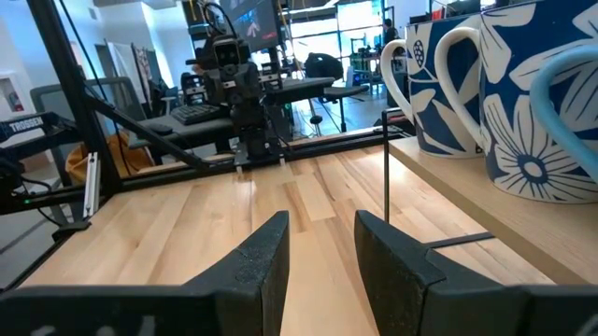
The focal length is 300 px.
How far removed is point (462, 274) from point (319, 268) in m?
0.324

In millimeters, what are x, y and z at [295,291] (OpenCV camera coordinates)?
(1, 137, 339)

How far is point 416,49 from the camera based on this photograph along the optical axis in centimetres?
23.5

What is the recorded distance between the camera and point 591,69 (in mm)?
131

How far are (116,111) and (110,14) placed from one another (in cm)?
522.8

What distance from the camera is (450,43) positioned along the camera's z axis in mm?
200

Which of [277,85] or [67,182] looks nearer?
[277,85]

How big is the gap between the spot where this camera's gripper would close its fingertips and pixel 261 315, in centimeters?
5.4

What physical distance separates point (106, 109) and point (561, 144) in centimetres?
76.6

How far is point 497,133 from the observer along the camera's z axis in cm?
17.9

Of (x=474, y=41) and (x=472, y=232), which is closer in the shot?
(x=474, y=41)

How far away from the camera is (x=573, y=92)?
139mm

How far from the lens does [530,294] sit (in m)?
0.036

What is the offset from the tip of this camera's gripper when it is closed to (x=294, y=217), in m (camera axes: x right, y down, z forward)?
(-0.011, 0.060, 0.386)

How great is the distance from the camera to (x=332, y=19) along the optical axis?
477.2 cm

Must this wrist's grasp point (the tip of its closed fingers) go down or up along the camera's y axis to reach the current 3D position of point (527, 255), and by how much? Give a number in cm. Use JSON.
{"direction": "down", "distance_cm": 2.5}

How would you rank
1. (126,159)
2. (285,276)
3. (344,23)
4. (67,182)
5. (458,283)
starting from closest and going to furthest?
1. (458,283)
2. (285,276)
3. (126,159)
4. (67,182)
5. (344,23)

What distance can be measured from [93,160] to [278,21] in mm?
745

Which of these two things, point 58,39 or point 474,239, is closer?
point 474,239

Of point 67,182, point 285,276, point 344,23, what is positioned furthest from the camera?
point 344,23

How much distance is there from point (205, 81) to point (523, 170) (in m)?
0.498

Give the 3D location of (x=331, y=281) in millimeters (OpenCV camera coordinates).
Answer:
(41, 128, 345)

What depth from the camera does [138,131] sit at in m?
0.693

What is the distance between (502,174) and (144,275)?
1.391ft

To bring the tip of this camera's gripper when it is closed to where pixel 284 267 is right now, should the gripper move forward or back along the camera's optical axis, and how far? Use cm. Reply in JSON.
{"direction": "back", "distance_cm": 2.0}

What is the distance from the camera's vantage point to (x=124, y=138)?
88.5cm

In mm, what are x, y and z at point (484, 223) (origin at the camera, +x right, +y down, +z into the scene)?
(114, 32, 180)
